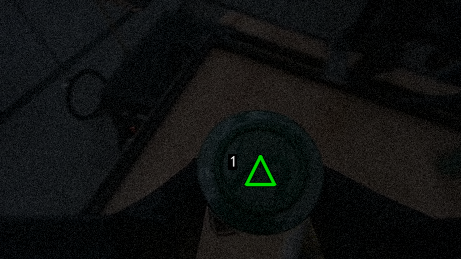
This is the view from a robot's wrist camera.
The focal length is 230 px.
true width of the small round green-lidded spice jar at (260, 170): 1.7 inches
